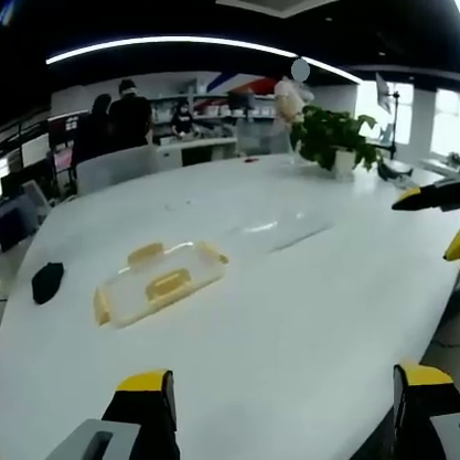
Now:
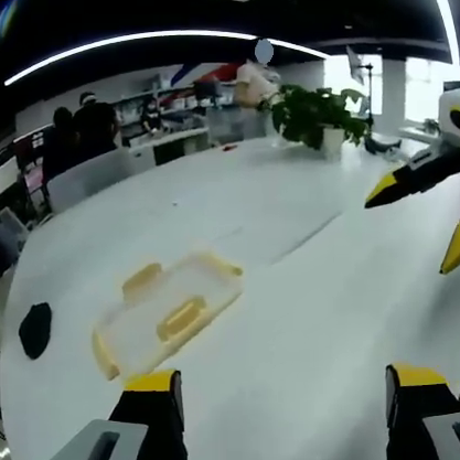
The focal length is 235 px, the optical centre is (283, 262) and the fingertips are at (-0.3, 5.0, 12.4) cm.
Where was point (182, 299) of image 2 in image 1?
[171, 269]
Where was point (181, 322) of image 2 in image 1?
[167, 286]
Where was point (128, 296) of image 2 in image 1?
[131, 265]
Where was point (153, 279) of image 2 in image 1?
[154, 256]
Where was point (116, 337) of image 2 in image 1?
[114, 294]
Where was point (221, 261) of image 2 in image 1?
[211, 249]
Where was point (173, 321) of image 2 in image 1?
[160, 284]
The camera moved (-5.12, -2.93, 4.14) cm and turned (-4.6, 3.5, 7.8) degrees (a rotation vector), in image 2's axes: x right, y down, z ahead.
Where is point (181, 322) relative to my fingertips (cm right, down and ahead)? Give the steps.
Match in image 1: (167, 286)
Lens distortion: noticeable, but triangulation still works here
Without the rotation = (167, 286) rotated by (4.6, -3.5, -7.8) degrees = (153, 284)
Parallax in y = 284 − 322 = -38 px
Pixels from centre = 284 − 262 = 22 px
Depth = (focal length × move down − pixels from centre × move ahead) / parallax = (235 × (-2.93) − 22 × 4.14) / (-38) = (-688.55 − 91.08) / (-38) = -779.63 / (-38) = 20.5 cm
Right of the camera ≈ -9.8 cm
Down from the camera ≈ 5.8 cm
From the fingertips = (right, down, depth) − fingertips = (-9.8, 5.8, 20.5) − (-0.3, 5.0, 12.4) = (-9.5, 0.8, 8.1) cm
Between the fingers? no
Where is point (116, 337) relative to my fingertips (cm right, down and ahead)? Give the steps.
Match in image 1: (114, 294)
Lens distortion: too large to triangulate
Depth ≈ 20.6 cm
Right of the camera ≈ -18.9 cm
Down from the camera ≈ 8.5 cm
From the fingertips = (right, down, depth) − fingertips = (-18.9, 8.5, 20.6) − (-0.3, 5.0, 12.4) = (-18.6, 3.5, 8.2) cm
Between the fingers? no
